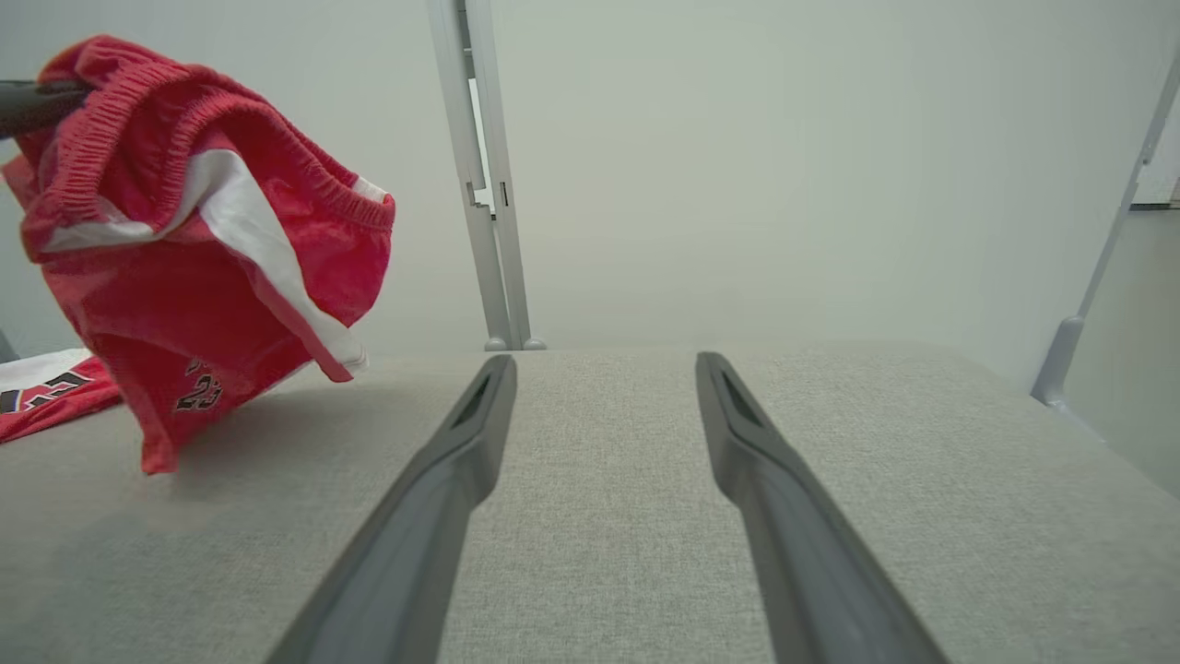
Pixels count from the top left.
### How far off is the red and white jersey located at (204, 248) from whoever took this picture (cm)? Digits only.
24.0

